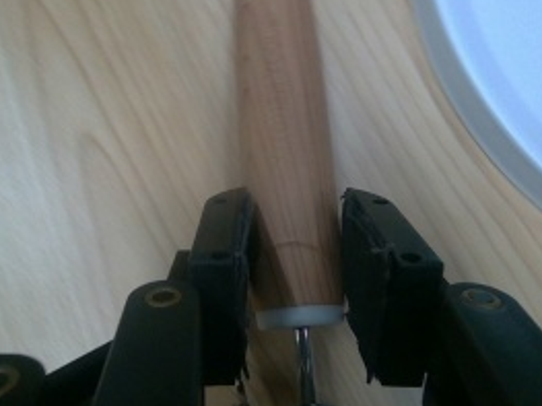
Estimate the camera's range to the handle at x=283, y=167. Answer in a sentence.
Looking through the camera, the handle at x=283, y=167 is about 9.5 cm away.
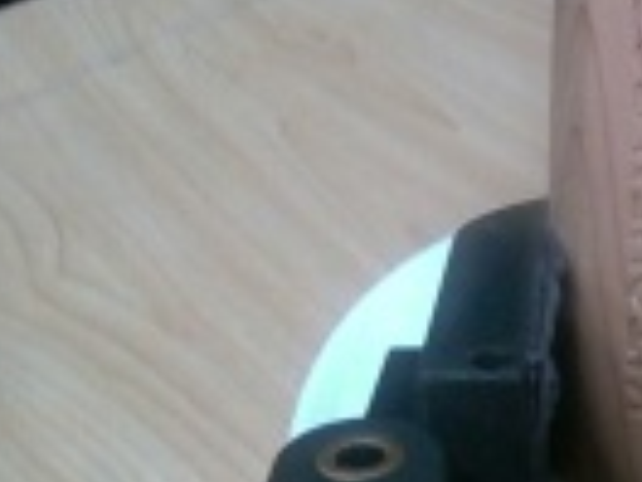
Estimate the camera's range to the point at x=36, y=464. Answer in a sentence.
Looking through the camera, the point at x=36, y=464 is about 35.2 cm away.
